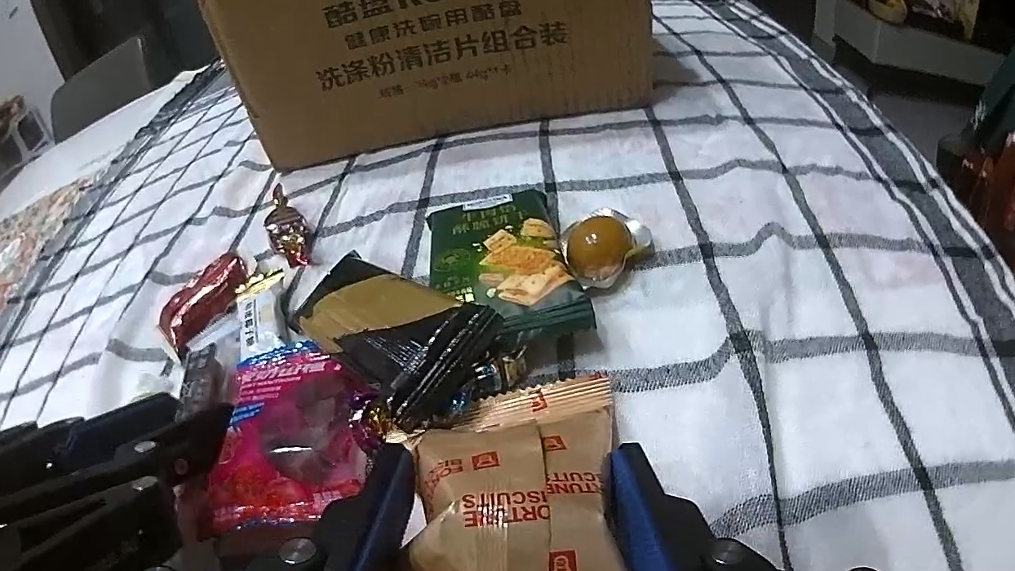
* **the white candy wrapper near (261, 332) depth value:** 18 centimetres.
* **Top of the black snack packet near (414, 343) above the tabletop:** 3 centimetres.
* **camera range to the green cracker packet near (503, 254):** 17 centimetres.
